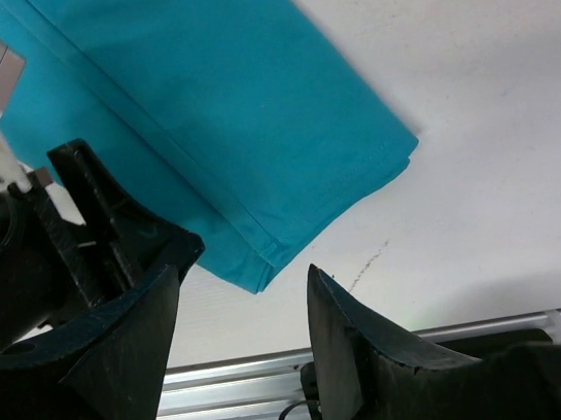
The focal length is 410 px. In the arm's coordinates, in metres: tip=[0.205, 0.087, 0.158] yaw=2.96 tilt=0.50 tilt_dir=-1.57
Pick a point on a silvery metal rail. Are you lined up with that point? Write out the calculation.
Silvery metal rail: at (213, 404)
Where the gripper would land: (270, 176)
Gap right in the picture ≈ -0.051 m
Gap up in the picture ≈ -0.218 m
Picture right, in the arm's axes = (cos(yaw), sin(yaw)) = (cos(2.96), sin(2.96)) = (-0.984, 0.181)
Picture up, in the arm's axes = (-sin(yaw), cos(yaw)) = (-0.181, -0.984)
Move = gap right × picture right + gap up × picture up = -0.051 × (-0.984, 0.181) + (-0.218) × (-0.181, -0.984) = (0.090, 0.205) m
Goal = tip + move = (0.205, 0.087) + (0.090, 0.205) = (0.295, 0.292) m
Distance to move = √(0.090² + 0.205²) = 0.224 m
Lined up (within 0.02 m)? 0.224 ≥ 0.02, so no
